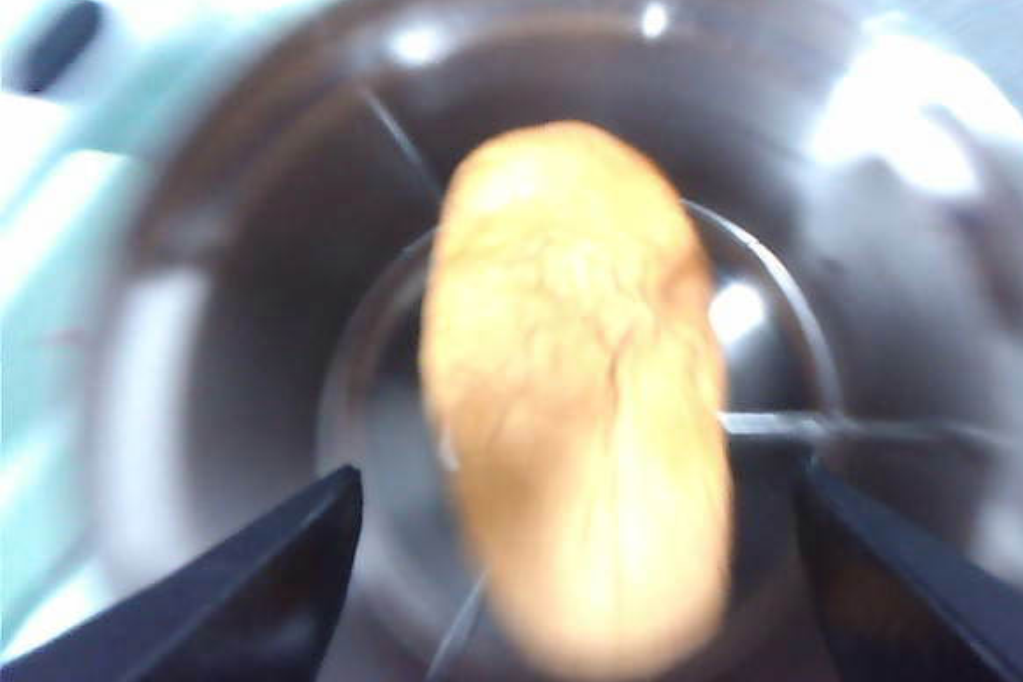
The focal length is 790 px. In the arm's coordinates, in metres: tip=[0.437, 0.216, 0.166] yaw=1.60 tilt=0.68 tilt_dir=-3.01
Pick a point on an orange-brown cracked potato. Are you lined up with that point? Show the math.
Orange-brown cracked potato: at (579, 391)
Spot straight below the gripper: (582, 490)
Offset right in the picture ≈ -0.001 m
Offset up in the picture ≈ 0.015 m
Picture right, in the arm's axes = (cos(yaw), sin(yaw)) = (cos(1.60), sin(1.60)) = (-0.029, 1.000)
Picture up, in the arm's axes = (-sin(yaw), cos(yaw)) = (-1.000, -0.029)
Move = offset right · picture right + offset up · picture up = -0.001 · (-0.029, 1.000) + 0.015 · (-1.000, -0.029) = (-0.015, -0.001) m
New position = tip + move = (0.437, 0.216) + (-0.015, -0.001) = (0.422, 0.215) m
Length of the move = √((-0.015)² + (-0.001)²) = 0.015 m
Lined up (within 0.02 m)? 0.015 < 0.02, so yes
